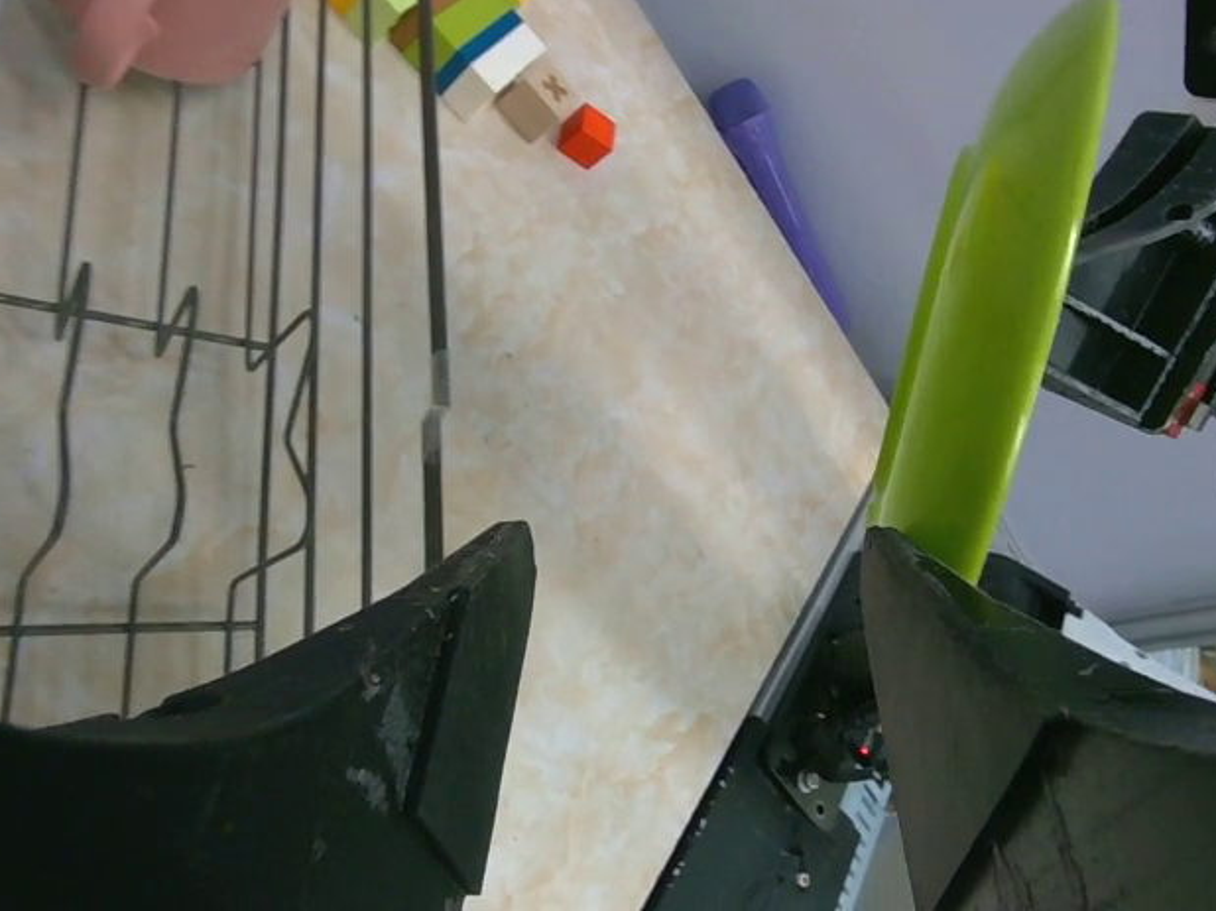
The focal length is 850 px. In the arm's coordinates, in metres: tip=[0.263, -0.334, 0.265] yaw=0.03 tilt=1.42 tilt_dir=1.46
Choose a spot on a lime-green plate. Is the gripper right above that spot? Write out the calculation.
Lime-green plate: at (1010, 223)
Where the gripper would land: (228, 724)
Error right in the picture ≈ 0.001 m
Error up in the picture ≈ 0.031 m
Picture right, in the arm's axes = (cos(yaw), sin(yaw)) = (cos(0.03), sin(0.03)) = (1.000, 0.030)
Picture up, in the arm's axes = (-sin(yaw), cos(yaw)) = (-0.030, 1.000)
Move = error right × picture right + error up × picture up = 0.001 × (1.000, 0.030) + 0.031 × (-0.030, 1.000) = (0.000, 0.031) m
New position = tip + move = (0.263, -0.334) + (0.000, 0.031) = (0.263, -0.303) m
Length of the move = √(0.000² + 0.031²) = 0.031 m
Lined up (within 0.02 m)? 0.031 ≥ 0.02, so no
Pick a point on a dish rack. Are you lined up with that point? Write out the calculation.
Dish rack: at (128, 616)
Where the gripper would land: (228, 724)
Error right in the picture ≈ -0.042 m
Error up in the picture ≈ 0.031 m
Picture right, in the arm's axes = (cos(yaw), sin(yaw)) = (cos(0.03), sin(0.03)) = (1.000, 0.030)
Picture up, in the arm's axes = (-sin(yaw), cos(yaw)) = (-0.030, 1.000)
Move = error right × picture right + error up × picture up = -0.042 × (1.000, 0.030) + 0.031 × (-0.030, 1.000) = (-0.043, 0.030) m
New position = tip + move = (0.263, -0.334) + (-0.043, 0.030) = (0.220, -0.304) m
Length of the move = √((-0.043)² + 0.030²) = 0.052 m
Lined up (within 0.02 m)? 0.052 ≥ 0.02, so no
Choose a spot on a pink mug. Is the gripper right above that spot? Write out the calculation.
Pink mug: at (176, 24)
Where the gripper would land: (228, 724)
Error right in the picture ≈ -0.098 m
Error up in the picture ≈ 0.228 m
Picture right, in the arm's axes = (cos(yaw), sin(yaw)) = (cos(0.03), sin(0.03)) = (1.000, 0.030)
Picture up, in the arm's axes = (-sin(yaw), cos(yaw)) = (-0.030, 1.000)
Move = error right × picture right + error up × picture up = -0.098 × (1.000, 0.030) + 0.228 × (-0.030, 1.000) = (-0.105, 0.225) m
New position = tip + move = (0.263, -0.334) + (-0.105, 0.225) = (0.158, -0.109) m
Length of the move = √((-0.105)² + 0.225²) = 0.248 m
Lined up (within 0.02 m)? 0.248 ≥ 0.02, so no
